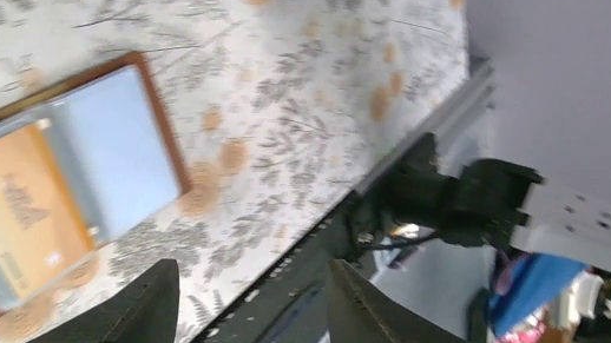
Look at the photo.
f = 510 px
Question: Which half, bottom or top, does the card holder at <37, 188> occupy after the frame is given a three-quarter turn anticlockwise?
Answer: Top

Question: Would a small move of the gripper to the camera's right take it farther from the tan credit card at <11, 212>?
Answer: Yes

